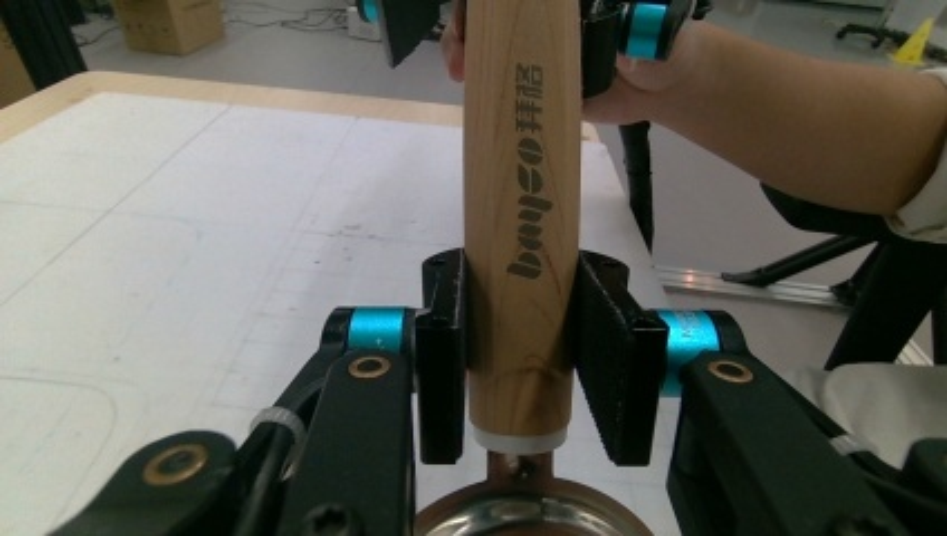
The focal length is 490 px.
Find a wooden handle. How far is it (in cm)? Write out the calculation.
Position in the image: (521, 61)
Opposite edges: (465, 226), (577, 226)
Size in the image = 577 − 465 = 112 px
Actual size ≈ 2.0 cm
Depth = focal length × actual size ÷ size in the image = 490 × 2.0 ÷ 112 = 8.8 cm
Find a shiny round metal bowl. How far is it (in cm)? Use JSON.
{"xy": [523, 503], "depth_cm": 8.1}
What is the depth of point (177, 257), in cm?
29.6
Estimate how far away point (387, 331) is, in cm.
7.7
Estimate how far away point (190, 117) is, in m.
0.446
